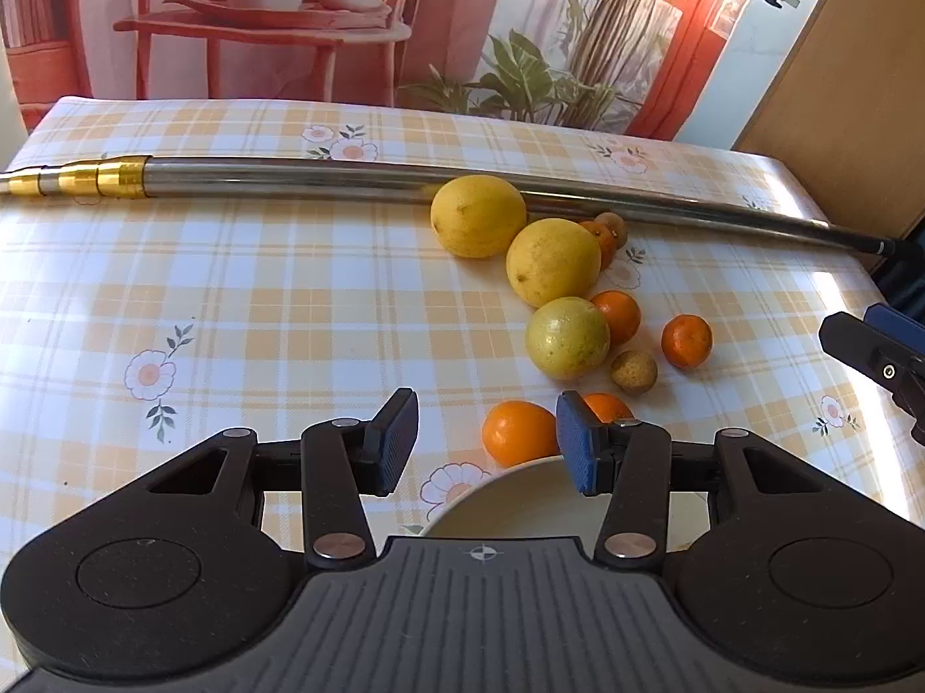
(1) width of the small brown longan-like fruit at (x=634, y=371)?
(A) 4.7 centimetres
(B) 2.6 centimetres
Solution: B
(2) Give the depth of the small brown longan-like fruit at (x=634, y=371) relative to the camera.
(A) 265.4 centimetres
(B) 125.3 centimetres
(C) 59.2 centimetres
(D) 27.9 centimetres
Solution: D
